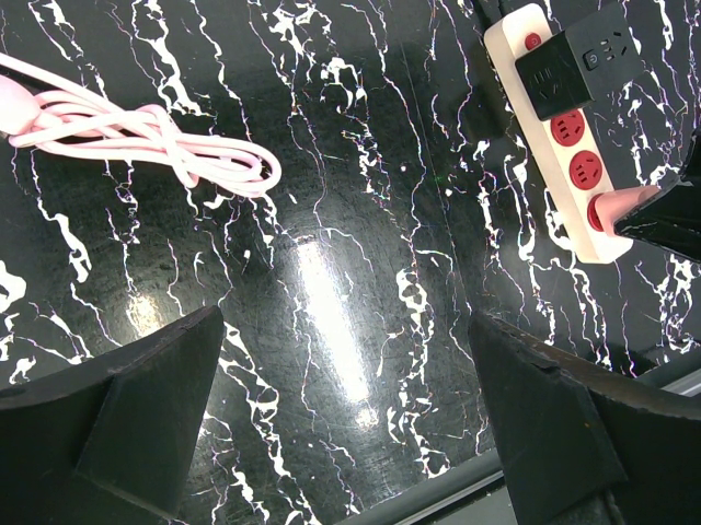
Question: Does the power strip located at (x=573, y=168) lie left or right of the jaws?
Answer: Right

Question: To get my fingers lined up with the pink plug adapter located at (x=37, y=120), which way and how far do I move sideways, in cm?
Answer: Left 20.5 cm

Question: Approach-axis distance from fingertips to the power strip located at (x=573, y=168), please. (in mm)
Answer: 241 mm

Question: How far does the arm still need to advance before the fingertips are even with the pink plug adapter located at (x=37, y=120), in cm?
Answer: 16.8 cm

